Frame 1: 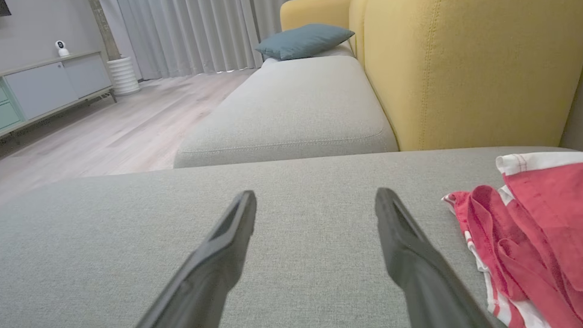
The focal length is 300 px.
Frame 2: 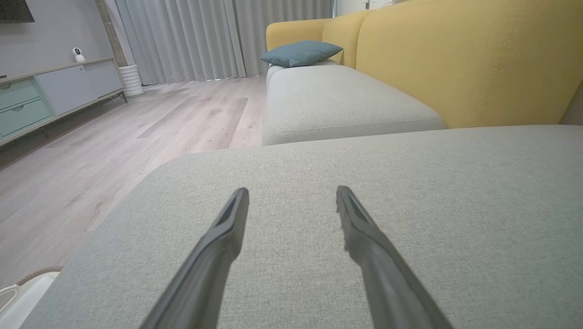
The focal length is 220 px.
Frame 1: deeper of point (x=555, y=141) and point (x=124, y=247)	point (x=555, y=141)
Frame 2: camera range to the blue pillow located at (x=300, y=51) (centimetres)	159.9
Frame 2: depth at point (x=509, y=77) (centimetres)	53.9
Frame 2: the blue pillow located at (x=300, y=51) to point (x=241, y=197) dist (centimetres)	175.5
